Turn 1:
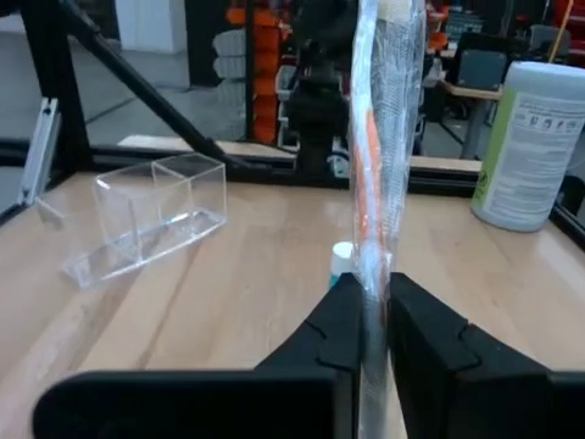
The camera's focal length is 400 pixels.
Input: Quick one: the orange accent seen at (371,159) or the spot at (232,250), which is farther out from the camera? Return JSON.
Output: {"estimate": "spot at (232,250)"}
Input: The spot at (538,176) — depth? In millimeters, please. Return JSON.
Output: {"estimate_mm": 477}
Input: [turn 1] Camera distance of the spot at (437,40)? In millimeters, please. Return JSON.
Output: {"estimate_mm": 1978}
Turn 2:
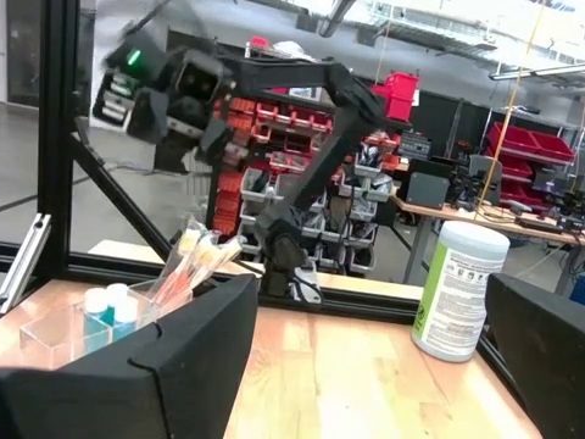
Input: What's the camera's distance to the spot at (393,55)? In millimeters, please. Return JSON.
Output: {"estimate_mm": 5000}
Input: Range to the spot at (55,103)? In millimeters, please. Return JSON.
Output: {"estimate_mm": 591}
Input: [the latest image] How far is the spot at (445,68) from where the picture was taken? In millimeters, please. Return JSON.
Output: {"estimate_mm": 4986}
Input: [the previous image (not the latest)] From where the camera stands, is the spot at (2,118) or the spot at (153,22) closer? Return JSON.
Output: {"estimate": "spot at (2,118)"}
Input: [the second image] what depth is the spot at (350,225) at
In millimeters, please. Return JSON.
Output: {"estimate_mm": 2362}
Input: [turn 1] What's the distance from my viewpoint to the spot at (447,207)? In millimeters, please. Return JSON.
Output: {"estimate_mm": 578}
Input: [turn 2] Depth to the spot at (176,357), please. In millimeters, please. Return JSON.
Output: {"estimate_mm": 65}
